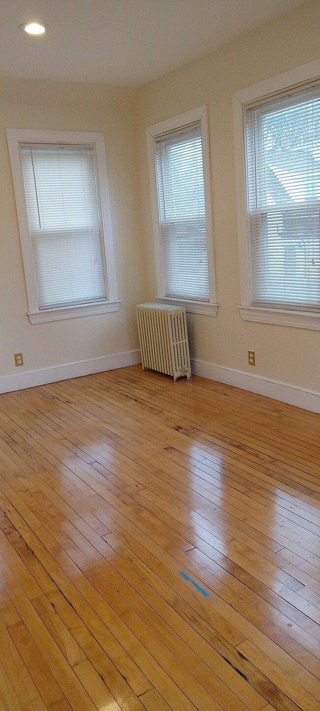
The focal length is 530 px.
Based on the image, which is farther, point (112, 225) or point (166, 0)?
point (112, 225)

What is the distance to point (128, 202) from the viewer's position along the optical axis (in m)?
5.39

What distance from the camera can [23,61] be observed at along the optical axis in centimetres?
405

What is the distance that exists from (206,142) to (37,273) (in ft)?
6.29

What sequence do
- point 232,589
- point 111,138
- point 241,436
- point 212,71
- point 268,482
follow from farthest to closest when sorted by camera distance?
point 111,138 > point 212,71 > point 241,436 > point 268,482 > point 232,589

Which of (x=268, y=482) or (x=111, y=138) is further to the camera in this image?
(x=111, y=138)

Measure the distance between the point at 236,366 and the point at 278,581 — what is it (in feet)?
8.56

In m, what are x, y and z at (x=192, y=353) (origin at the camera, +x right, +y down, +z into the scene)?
(0.31, -0.02, 5.06)

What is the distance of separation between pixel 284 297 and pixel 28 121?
9.08 ft

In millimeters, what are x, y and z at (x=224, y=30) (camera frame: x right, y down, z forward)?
(450, -2274, 3695)

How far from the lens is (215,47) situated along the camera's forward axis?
403 centimetres

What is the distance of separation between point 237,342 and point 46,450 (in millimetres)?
1845

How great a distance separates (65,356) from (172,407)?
5.03 feet

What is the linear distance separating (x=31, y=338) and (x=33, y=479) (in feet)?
6.90

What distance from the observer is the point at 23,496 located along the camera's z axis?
2.96 m

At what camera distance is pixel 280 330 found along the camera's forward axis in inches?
157

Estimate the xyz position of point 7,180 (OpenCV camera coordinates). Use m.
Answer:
(-1.35, -1.55, 4.66)

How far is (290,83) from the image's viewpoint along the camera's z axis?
11.4 feet

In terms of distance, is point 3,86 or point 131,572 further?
point 3,86

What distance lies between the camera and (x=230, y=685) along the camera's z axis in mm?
1626

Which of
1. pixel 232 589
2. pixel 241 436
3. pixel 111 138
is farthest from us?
pixel 111 138

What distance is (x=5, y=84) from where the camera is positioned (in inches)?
175

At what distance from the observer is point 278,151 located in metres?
3.69
